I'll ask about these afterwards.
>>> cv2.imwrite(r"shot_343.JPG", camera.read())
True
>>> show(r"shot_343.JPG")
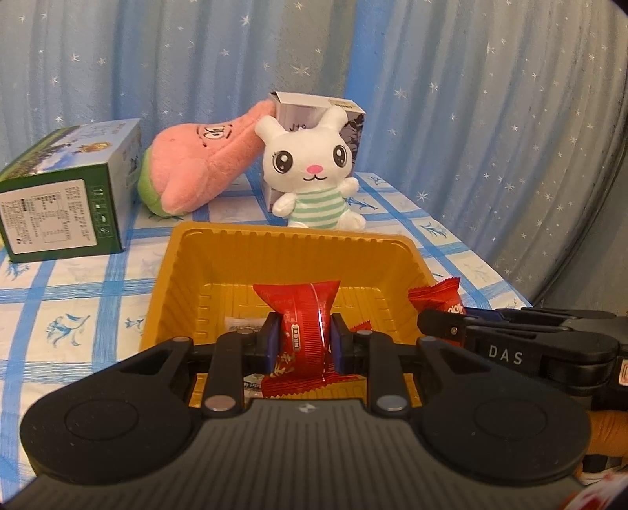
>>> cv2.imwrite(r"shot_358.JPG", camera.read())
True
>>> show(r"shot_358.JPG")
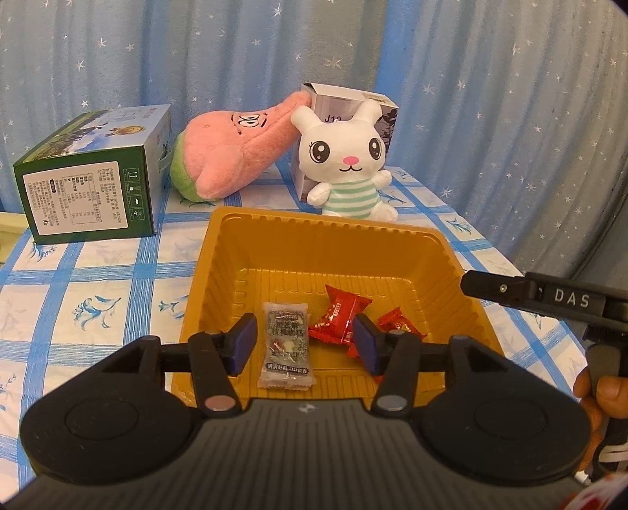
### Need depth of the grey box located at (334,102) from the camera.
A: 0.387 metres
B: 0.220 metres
A

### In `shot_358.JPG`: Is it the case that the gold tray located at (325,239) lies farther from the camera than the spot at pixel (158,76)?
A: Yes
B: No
B

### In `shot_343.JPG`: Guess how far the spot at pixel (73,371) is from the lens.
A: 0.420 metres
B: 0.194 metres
B

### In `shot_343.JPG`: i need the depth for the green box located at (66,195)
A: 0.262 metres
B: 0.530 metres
A

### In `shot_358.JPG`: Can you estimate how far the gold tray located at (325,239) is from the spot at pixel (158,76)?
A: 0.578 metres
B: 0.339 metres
A

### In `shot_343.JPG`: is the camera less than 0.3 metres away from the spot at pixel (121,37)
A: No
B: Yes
A

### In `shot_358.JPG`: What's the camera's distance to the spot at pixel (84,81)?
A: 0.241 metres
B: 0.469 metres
B

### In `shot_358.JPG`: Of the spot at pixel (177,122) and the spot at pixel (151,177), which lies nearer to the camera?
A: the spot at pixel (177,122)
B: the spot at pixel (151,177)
B

